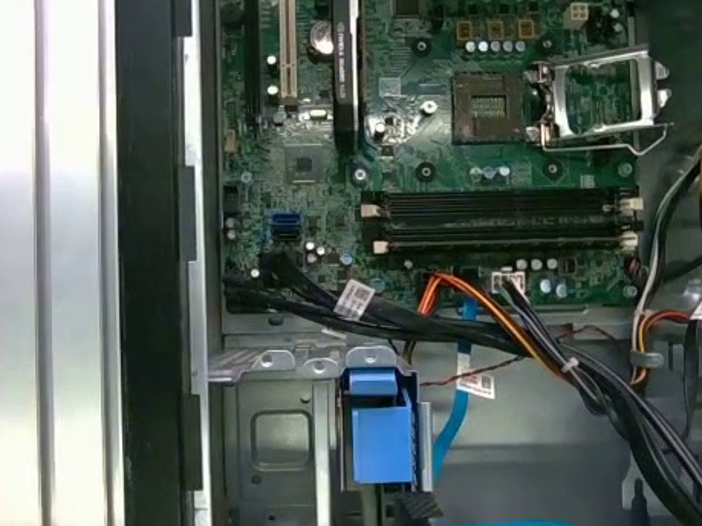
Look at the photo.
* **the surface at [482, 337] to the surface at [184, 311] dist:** 160 mm
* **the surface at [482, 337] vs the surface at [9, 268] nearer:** The surface at [482, 337]
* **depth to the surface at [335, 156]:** 360 mm
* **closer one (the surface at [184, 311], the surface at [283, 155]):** The surface at [184, 311]
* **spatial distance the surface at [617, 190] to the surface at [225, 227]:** 226 mm
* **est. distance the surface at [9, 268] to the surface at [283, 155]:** 184 mm
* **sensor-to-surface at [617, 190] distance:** 350 mm
